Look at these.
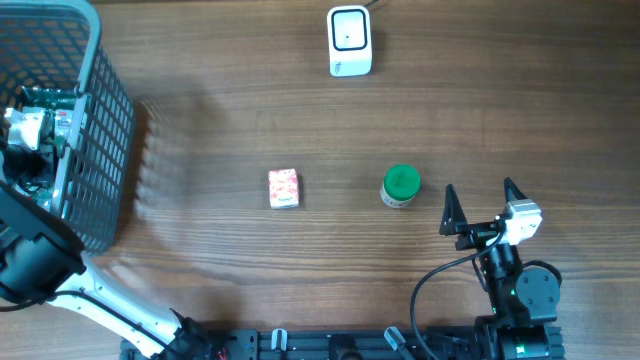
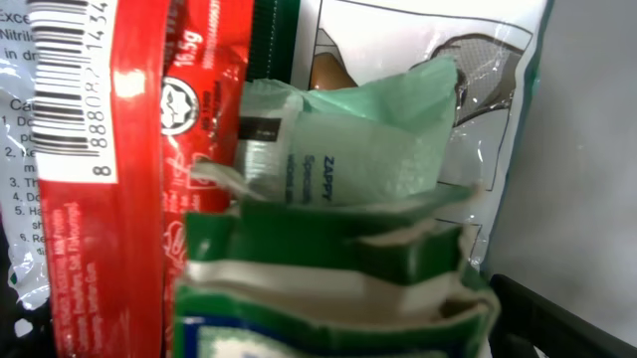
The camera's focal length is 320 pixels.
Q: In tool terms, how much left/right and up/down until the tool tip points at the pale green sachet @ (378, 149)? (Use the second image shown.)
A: Right: 12 mm / up: 51 mm
